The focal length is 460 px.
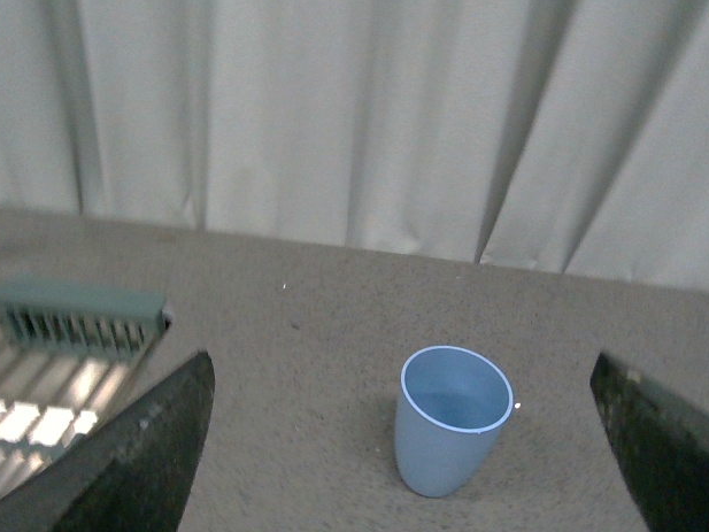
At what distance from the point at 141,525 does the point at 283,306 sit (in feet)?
1.546

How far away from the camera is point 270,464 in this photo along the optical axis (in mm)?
373

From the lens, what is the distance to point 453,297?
59.0 cm

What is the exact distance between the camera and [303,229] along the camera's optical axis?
65.4cm

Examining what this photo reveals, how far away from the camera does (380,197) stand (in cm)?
62.5

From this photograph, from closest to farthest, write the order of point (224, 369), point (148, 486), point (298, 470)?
point (148, 486) < point (298, 470) < point (224, 369)

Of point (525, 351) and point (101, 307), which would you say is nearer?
point (101, 307)

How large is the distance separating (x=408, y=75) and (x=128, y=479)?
540 millimetres

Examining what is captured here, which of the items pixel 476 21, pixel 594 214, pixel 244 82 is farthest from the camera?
pixel 594 214

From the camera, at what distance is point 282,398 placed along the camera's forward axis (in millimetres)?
431

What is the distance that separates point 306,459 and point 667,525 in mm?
336

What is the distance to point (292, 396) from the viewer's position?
43.4 centimetres

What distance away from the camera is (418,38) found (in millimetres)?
514

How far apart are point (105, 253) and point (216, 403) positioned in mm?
306

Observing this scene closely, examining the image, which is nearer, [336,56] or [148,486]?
[148,486]

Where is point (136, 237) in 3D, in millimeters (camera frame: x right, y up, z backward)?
(-304, 40, -637)

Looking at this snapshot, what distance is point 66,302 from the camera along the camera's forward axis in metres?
0.479

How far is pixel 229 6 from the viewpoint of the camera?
1.661ft

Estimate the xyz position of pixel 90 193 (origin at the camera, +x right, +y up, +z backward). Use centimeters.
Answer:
(-38.2, 10.5, -66.0)

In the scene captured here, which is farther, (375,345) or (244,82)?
(244,82)

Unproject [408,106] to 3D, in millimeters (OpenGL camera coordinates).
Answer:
(65, 192, -555)

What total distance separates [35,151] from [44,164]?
0.020m

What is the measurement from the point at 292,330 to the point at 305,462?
0.164 meters
